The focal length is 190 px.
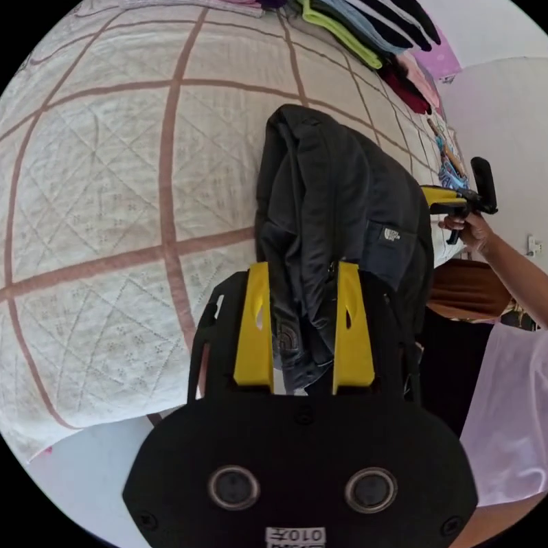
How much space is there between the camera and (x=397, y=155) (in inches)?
15.00

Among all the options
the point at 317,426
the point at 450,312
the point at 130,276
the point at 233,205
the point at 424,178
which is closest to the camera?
the point at 317,426

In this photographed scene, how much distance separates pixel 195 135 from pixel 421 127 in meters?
0.977

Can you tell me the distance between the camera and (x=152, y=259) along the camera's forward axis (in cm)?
16.6

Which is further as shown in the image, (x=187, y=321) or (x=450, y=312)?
(x=450, y=312)

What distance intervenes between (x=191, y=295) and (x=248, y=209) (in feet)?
0.365

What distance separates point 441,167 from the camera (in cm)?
60.4

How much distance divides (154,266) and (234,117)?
204mm

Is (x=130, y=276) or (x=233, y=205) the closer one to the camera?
(x=130, y=276)

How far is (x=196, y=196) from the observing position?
18.7 centimetres

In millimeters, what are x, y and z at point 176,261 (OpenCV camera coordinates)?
(-96, -12, 176)

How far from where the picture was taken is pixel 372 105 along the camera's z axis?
13.52 inches

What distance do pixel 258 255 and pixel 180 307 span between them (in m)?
0.098

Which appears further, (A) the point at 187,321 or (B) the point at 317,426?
(A) the point at 187,321

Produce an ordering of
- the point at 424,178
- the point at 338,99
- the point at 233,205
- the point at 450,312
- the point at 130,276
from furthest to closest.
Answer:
the point at 450,312 > the point at 424,178 > the point at 338,99 > the point at 233,205 > the point at 130,276

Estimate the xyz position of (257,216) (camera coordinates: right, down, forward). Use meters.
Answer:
(-0.019, -0.066, 0.217)

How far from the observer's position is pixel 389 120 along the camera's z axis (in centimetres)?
38.2

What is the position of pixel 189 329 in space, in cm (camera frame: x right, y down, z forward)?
(-8.5, 5.5, 18.0)

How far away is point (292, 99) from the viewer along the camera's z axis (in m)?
0.234

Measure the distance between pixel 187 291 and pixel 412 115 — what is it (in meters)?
1.024

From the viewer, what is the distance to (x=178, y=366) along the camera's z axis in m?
0.175

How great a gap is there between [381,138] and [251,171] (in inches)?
14.62

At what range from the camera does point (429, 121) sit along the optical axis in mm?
622
